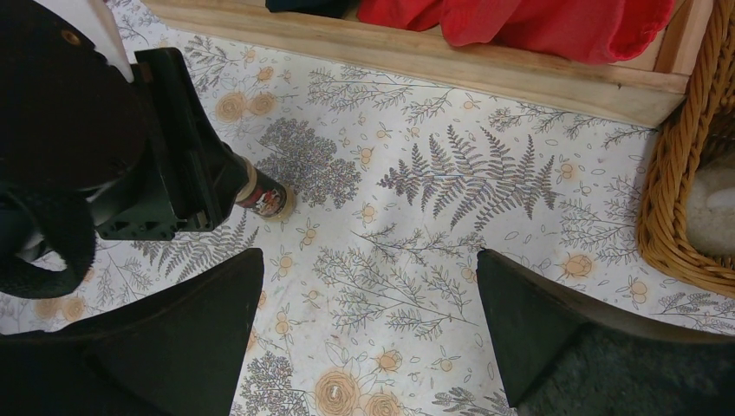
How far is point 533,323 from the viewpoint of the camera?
98 mm

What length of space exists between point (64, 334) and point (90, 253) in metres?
0.071

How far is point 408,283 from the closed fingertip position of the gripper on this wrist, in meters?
0.188

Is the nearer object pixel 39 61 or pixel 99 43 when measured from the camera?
pixel 39 61

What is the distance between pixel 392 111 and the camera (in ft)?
1.235

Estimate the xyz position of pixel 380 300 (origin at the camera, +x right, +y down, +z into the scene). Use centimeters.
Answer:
(0.9, 7.7, 33.1)

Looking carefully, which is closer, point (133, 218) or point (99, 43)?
point (99, 43)

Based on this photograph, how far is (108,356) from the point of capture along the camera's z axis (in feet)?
0.204

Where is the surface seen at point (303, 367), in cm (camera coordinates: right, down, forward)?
(-6.0, 13.7, 33.3)

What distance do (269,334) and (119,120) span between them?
24.7 centimetres

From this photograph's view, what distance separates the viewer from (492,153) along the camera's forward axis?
34.0 cm

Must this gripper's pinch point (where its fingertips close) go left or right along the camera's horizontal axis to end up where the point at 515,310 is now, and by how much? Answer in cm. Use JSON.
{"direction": "right", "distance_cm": 4.3}

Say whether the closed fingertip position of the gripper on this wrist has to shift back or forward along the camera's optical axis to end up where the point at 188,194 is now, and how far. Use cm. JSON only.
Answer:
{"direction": "forward", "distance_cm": 5.9}

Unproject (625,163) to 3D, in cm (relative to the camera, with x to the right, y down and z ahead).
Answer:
(21.2, -4.1, 31.0)

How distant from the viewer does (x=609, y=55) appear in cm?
20.1

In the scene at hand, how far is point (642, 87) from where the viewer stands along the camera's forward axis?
0.273m

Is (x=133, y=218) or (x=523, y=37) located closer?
(x=133, y=218)

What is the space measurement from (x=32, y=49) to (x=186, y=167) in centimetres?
8.3

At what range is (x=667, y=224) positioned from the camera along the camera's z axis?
237 millimetres

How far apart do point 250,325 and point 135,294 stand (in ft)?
1.102

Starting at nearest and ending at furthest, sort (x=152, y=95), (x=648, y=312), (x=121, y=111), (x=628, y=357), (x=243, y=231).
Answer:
1. (x=628, y=357)
2. (x=121, y=111)
3. (x=152, y=95)
4. (x=648, y=312)
5. (x=243, y=231)

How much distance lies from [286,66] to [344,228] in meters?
0.205

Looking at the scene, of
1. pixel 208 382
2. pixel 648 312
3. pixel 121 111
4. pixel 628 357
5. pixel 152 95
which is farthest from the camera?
pixel 648 312

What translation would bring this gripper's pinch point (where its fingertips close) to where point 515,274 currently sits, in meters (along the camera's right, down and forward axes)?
(0.044, 0.001, -0.038)

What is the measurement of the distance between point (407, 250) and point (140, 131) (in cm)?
23.1

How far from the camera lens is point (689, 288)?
0.909ft

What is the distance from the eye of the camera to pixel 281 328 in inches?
13.66
